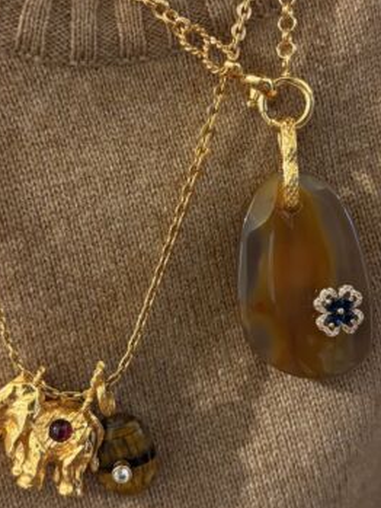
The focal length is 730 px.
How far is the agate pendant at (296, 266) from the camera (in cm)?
21.0
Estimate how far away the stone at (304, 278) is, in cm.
21.0
